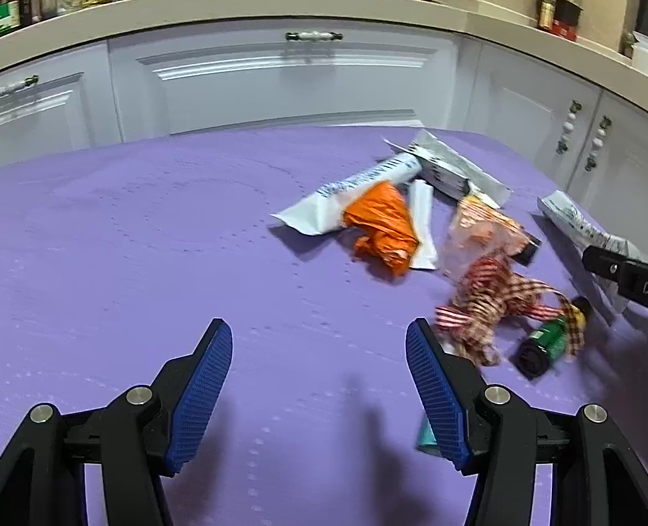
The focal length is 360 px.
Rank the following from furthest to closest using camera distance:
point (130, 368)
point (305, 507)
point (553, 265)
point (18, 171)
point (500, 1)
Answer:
point (500, 1), point (18, 171), point (553, 265), point (130, 368), point (305, 507)

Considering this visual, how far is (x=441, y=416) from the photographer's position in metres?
0.082

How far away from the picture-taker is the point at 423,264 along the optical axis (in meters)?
0.230

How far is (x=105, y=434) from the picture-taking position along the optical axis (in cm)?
6.0

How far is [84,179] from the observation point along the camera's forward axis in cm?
29.4

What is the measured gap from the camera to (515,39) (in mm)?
583

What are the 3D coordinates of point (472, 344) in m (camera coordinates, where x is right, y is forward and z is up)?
(0.074, 0.164, -0.041)

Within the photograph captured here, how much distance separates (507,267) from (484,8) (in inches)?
38.27

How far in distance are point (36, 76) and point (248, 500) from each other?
27.55 inches

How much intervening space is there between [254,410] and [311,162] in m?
0.245

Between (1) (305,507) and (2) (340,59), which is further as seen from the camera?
(2) (340,59)

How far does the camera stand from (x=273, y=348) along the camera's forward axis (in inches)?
7.10

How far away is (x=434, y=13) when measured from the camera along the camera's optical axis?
0.643 metres

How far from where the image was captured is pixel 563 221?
242mm

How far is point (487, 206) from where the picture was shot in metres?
0.251

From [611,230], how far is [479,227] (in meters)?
0.565

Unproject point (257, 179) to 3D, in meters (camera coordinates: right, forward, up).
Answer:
(-0.059, 0.305, 0.073)

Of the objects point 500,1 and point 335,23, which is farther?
point 500,1

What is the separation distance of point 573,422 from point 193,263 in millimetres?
219

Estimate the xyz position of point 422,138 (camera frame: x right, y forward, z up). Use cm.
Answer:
(10.1, 33.8, 12.7)

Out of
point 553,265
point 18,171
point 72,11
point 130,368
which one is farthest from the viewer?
point 72,11

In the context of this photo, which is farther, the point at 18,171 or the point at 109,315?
the point at 18,171

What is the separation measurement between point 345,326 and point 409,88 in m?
0.775
